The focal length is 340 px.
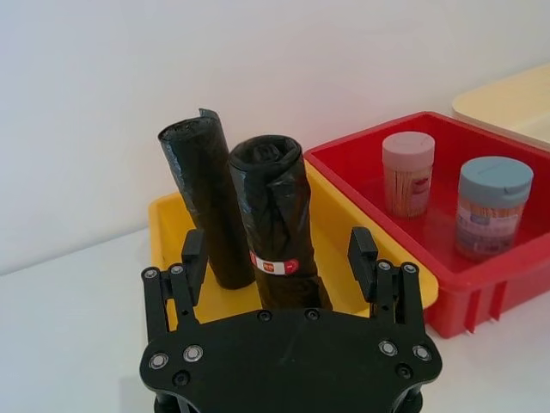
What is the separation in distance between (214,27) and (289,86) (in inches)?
4.46

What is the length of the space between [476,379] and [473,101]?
0.394 metres

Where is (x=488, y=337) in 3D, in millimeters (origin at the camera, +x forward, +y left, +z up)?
(264, -169, -102)

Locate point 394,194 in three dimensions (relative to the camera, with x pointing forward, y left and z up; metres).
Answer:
(0.390, -0.139, 0.016)

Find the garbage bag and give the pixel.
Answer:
(275, 194)

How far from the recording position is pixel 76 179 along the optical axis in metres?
0.397

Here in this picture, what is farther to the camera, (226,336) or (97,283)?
(97,283)

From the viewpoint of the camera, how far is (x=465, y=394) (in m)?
0.231

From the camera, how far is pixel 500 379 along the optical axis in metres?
0.236

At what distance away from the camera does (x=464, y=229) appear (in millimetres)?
316

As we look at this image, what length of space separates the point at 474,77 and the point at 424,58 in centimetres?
10.9

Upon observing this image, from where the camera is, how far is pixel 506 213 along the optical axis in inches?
11.22

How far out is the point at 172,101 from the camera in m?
0.395

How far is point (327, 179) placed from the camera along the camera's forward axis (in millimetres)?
374

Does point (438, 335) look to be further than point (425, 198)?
No

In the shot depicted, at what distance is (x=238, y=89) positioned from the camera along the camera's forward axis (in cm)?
41.3

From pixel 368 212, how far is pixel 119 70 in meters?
0.296

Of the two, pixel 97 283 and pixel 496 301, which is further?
pixel 97 283
